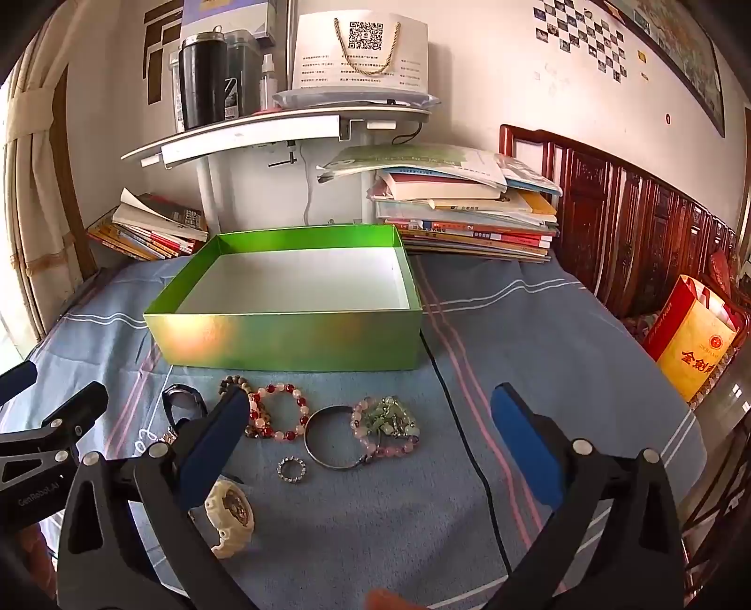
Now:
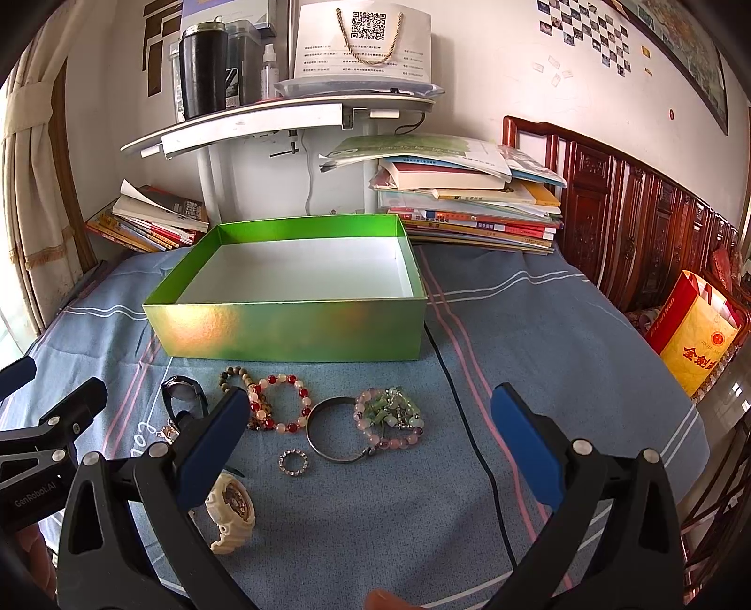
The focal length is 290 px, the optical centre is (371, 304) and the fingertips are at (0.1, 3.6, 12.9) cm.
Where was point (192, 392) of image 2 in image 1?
[192, 401]
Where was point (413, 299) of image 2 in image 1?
[409, 310]
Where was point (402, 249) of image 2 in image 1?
[399, 259]
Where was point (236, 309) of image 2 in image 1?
[235, 320]
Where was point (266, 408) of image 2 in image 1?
[265, 416]
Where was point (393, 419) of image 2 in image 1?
[389, 428]
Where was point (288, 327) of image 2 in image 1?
[286, 337]
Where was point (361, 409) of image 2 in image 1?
[358, 418]
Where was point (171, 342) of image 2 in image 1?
[171, 351]
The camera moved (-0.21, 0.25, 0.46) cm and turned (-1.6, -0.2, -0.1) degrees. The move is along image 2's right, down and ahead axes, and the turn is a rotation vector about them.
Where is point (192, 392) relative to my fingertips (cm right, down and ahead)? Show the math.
In image 1: (192, 401)
Lens distortion: too large to triangulate
Depth by eye ≈ 21.8 cm
Right of the camera ≈ -16.3 cm
Down from the camera ≈ 8.0 cm
From the fingertips = (right, down, depth) − fingertips = (-16.3, 8.0, 21.8) − (0.1, 3.6, 12.9) = (-16.4, 4.4, 8.9) cm
Is that point where the fingertips would close? no
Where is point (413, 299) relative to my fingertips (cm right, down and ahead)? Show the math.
In image 1: (409, 310)
Lens distortion: small
Corrected for the turn = (409, 310) rotated by (1.6, 0.2, 0.1) degrees = (410, 302)
Disparity in x = 410 − 413 = -3 px, too small to triangulate
Depth by eye ≈ 22.7 cm
Right of the camera = (x − centre x) × depth ÷ focal length = (413 − 371) × 22.7 ÷ 290 = 3.3 cm
Down from the camera = (y − centre y) × depth ÷ focal length = (299 − 304) × 22.7 ÷ 290 = -0.4 cm
From the fingertips = (right, down, depth) − fingertips = (3.3, -0.4, 22.7) − (0.1, 3.6, 12.9) = (3.2, -4.0, 9.8) cm
Is that point where the fingertips would close? no
